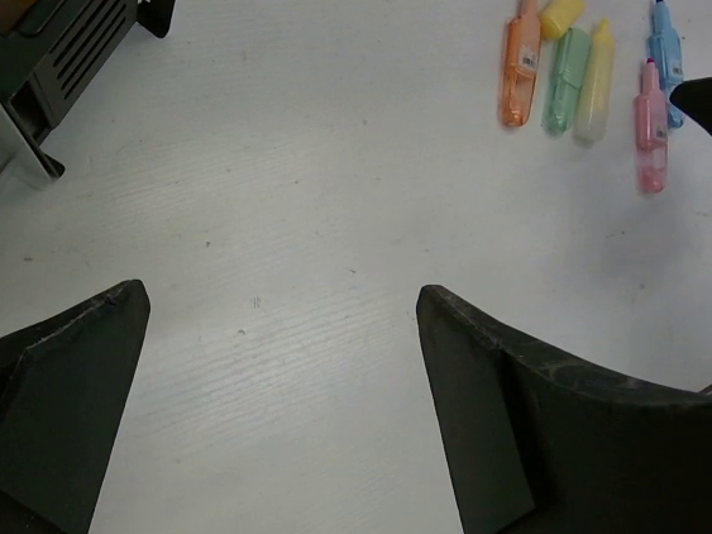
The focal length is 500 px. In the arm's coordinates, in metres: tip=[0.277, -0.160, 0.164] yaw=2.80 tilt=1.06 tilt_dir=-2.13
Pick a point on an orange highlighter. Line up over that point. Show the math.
Orange highlighter: at (522, 38)
Where the gripper would land: (196, 298)
Error right in the image ≈ 0.229 m
Error up in the image ≈ 0.193 m
Image right, in the arm's axes = (cos(yaw), sin(yaw)) = (cos(2.80), sin(2.80)) = (-0.942, 0.335)
Image up, in the arm's axes = (-sin(yaw), cos(yaw)) = (-0.335, -0.942)
Move = error right · image right + error up · image up = 0.229 · (-0.942, 0.335) + 0.193 · (-0.335, -0.942) = (-0.280, -0.105) m
Goal = tip + move = (0.277, -0.160) + (-0.280, -0.105) = (-0.003, -0.265) m
Length of the move = √((-0.280)² + (-0.105)²) = 0.299 m
Lined up before the move (within 0.02 m)? 0.299 ≥ 0.02, so no
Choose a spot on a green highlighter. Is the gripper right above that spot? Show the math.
Green highlighter: at (576, 44)
Where the gripper would land: (196, 298)
Error right in the image ≈ 0.284 m
Error up in the image ≈ 0.199 m
Image right, in the arm's axes = (cos(yaw), sin(yaw)) = (cos(2.80), sin(2.80)) = (-0.942, 0.335)
Image up, in the arm's axes = (-sin(yaw), cos(yaw)) = (-0.335, -0.942)
Move = error right · image right + error up · image up = 0.284 · (-0.942, 0.335) + 0.199 · (-0.335, -0.942) = (-0.334, -0.092) m
Goal = tip + move = (0.277, -0.160) + (-0.334, -0.092) = (-0.057, -0.252) m
Length of the move = √((-0.334)² + (-0.092)²) = 0.346 m
Lined up (within 0.02 m)? 0.346 ≥ 0.02, so no
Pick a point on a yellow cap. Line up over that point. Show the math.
Yellow cap: at (564, 9)
Where the gripper would land: (196, 298)
Error right in the image ≈ 0.268 m
Error up in the image ≈ 0.222 m
Image right, in the arm's axes = (cos(yaw), sin(yaw)) = (cos(2.80), sin(2.80)) = (-0.942, 0.335)
Image up, in the arm's axes = (-sin(yaw), cos(yaw)) = (-0.335, -0.942)
Move = error right · image right + error up · image up = 0.268 · (-0.942, 0.335) + 0.222 · (-0.335, -0.942) = (-0.327, -0.119) m
Goal = tip + move = (0.277, -0.160) + (-0.327, -0.119) = (-0.050, -0.279) m
Length of the move = √((-0.327)² + (-0.119)²) = 0.348 m
Lined up before the move (within 0.02 m)? 0.348 ≥ 0.02, so no
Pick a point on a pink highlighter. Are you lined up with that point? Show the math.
Pink highlighter: at (651, 104)
Where the gripper would land: (196, 298)
Error right in the image ≈ 0.368 m
Error up in the image ≈ 0.164 m
Image right, in the arm's axes = (cos(yaw), sin(yaw)) = (cos(2.80), sin(2.80)) = (-0.942, 0.335)
Image up, in the arm's axes = (-sin(yaw), cos(yaw)) = (-0.335, -0.942)
Move = error right · image right + error up · image up = 0.368 · (-0.942, 0.335) + 0.164 · (-0.335, -0.942) = (-0.402, -0.031) m
Goal = tip + move = (0.277, -0.160) + (-0.402, -0.031) = (-0.125, -0.191) m
Length of the move = √((-0.402)² + (-0.031)²) = 0.403 m
Lined up (within 0.02 m)? 0.403 ≥ 0.02, so no
